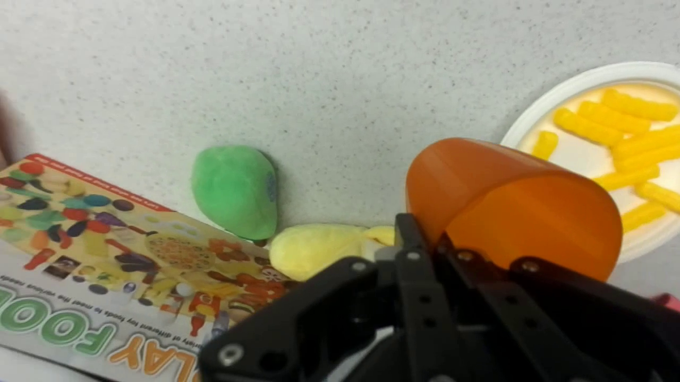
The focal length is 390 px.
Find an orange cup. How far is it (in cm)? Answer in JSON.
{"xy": [494, 181], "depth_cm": 13.7}
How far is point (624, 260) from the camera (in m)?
0.340
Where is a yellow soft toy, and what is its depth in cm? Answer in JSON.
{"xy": [310, 245], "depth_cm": 31.8}
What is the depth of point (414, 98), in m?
0.297
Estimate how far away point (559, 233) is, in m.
0.170
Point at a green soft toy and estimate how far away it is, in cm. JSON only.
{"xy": [232, 175], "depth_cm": 27.6}
